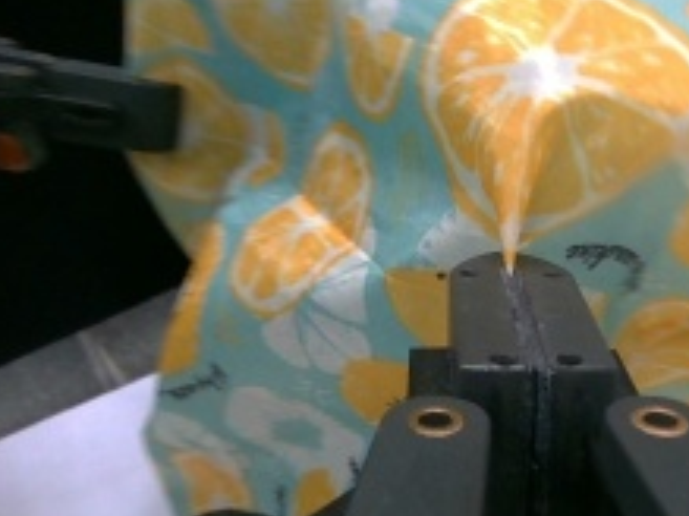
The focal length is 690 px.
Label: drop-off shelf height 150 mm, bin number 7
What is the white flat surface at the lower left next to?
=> The patterned fabric
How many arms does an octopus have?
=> An octopus has eight arms.
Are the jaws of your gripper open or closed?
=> My gripper is closed, with its jaws together.
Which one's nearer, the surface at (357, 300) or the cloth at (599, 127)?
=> the cloth at (599, 127)
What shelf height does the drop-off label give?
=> 150 mm
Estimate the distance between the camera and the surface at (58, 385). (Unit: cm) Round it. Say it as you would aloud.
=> one hundred forty-two centimetres
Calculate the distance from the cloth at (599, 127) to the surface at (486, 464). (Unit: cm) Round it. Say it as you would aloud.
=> nine centimetres
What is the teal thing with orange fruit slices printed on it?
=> A piece of patterned fabric
